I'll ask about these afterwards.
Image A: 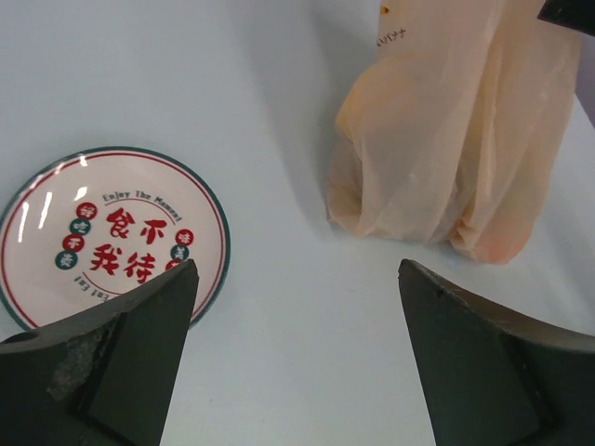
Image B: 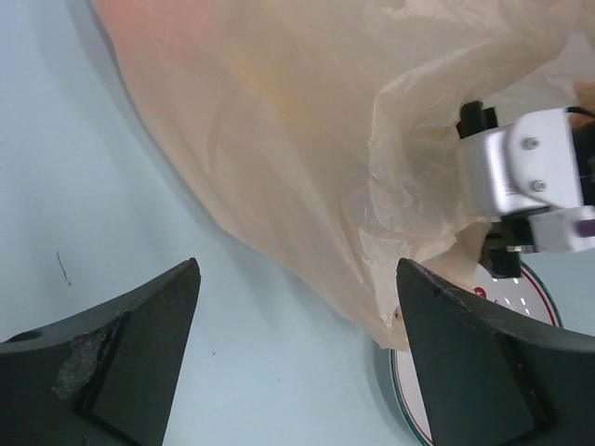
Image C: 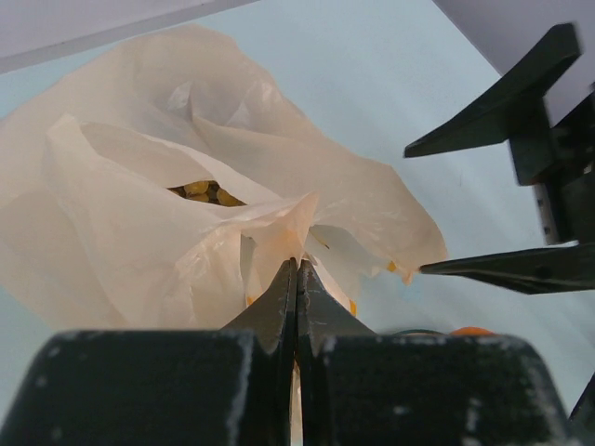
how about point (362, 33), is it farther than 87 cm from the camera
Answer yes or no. no
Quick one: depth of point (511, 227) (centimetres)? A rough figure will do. 52
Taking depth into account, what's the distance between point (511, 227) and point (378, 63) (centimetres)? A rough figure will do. 32
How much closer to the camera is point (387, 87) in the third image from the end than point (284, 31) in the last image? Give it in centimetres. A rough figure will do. 18
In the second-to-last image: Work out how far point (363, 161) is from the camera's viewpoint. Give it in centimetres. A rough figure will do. 19
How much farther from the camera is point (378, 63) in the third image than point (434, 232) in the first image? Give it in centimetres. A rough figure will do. 13
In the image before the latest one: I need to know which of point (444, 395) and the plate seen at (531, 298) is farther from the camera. plate seen at (531, 298)
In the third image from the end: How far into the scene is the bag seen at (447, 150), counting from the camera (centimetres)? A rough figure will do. 32
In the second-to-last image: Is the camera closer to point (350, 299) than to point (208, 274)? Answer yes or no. yes
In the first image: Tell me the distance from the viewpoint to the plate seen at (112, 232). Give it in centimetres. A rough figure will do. 34
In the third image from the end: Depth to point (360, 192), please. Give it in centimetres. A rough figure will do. 42
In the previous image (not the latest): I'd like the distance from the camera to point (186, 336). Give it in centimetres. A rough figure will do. 13
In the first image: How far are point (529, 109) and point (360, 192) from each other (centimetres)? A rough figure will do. 18
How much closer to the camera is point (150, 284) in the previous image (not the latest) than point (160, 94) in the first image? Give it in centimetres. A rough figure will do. 28
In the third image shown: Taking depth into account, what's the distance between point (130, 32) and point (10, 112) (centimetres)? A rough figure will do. 19
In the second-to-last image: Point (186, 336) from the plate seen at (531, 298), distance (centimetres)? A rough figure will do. 36
